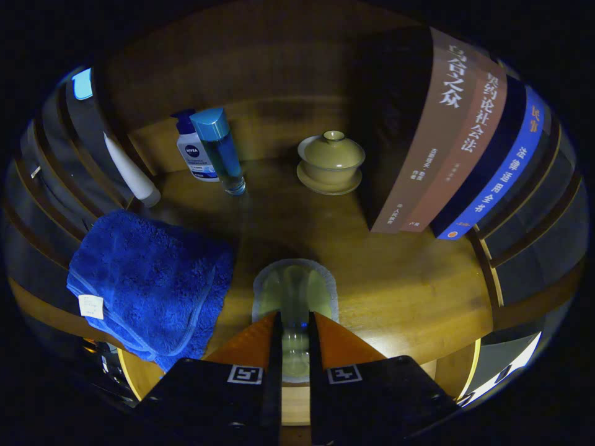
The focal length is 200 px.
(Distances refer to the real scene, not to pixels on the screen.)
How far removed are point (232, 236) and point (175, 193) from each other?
144 mm

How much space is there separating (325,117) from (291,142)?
0.067m

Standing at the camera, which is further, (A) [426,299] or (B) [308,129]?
(B) [308,129]

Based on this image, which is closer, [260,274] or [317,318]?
[317,318]

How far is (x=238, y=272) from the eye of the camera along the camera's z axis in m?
0.201

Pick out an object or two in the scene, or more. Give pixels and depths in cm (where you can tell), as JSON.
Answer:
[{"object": "blue cap", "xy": [211, 125], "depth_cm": 16.4}, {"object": "wooden back panel", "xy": [268, 73]}, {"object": "wooden countertop", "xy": [392, 292], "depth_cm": 18.1}, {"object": "saucer", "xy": [329, 189], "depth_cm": 24.7}, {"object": "clear glass cup", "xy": [295, 292]}, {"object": "folded blue towel", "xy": [150, 285], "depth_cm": 13.1}]

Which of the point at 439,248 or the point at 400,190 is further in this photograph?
the point at 439,248

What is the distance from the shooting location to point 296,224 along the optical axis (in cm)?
23.5

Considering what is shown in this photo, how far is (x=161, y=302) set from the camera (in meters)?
0.126

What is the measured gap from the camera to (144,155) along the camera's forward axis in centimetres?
25.9

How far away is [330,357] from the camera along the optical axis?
0.237 ft

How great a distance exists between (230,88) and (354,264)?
0.926ft

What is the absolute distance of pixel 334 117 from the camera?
238 millimetres

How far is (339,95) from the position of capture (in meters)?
0.206

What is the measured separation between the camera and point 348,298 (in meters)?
0.181

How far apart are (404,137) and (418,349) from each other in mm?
225

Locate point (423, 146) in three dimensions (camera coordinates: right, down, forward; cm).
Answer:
(8.8, -6.3, 11.3)

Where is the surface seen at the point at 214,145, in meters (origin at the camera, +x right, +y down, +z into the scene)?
(-0.088, -0.096, 0.189)
